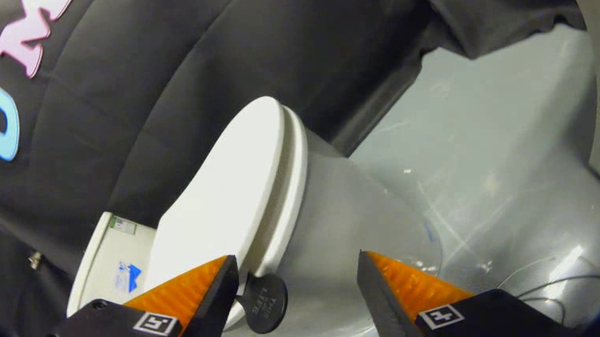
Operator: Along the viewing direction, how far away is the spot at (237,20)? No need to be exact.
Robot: about 21 inches
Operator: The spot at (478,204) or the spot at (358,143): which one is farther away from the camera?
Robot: the spot at (358,143)
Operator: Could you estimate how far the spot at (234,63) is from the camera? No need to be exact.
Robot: about 24 inches
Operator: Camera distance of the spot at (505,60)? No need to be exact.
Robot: about 17 inches
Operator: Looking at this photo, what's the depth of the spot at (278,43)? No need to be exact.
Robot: about 23 inches
